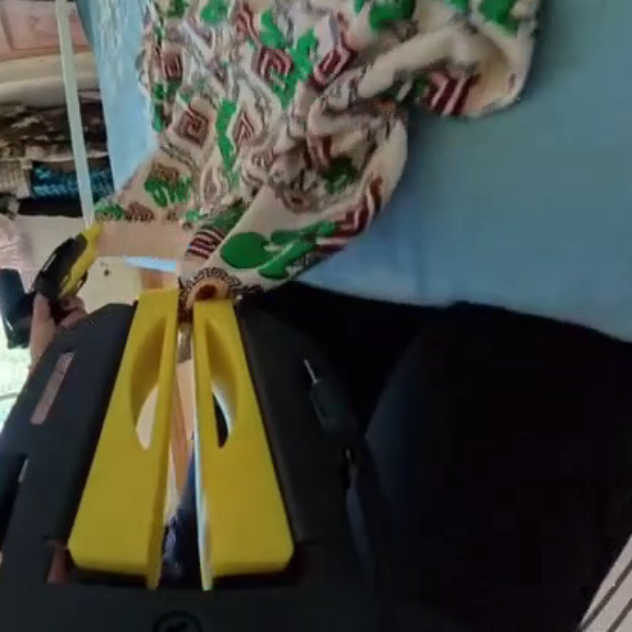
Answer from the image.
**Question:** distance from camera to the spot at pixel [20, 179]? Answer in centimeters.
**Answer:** about 171.5 cm

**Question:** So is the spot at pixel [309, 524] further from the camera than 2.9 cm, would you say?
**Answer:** yes

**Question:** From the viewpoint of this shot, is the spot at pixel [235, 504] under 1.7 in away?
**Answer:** no

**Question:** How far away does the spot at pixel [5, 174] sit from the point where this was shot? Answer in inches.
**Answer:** about 64.5 in

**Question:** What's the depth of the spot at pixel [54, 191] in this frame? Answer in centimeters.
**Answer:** about 196.1 cm

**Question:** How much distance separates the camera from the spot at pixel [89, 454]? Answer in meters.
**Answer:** about 0.065 m

